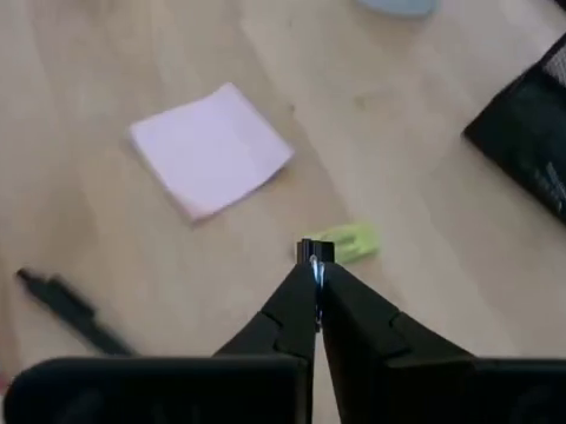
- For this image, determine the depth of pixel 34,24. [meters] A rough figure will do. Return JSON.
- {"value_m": 0.26}
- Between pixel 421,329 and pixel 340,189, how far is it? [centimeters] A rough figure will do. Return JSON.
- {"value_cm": 18}
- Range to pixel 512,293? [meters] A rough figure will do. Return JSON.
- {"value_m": 0.23}
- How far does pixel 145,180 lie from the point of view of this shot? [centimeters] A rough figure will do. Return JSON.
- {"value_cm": 22}
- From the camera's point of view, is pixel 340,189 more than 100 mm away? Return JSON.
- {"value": true}
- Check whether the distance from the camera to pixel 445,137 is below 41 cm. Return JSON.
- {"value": true}
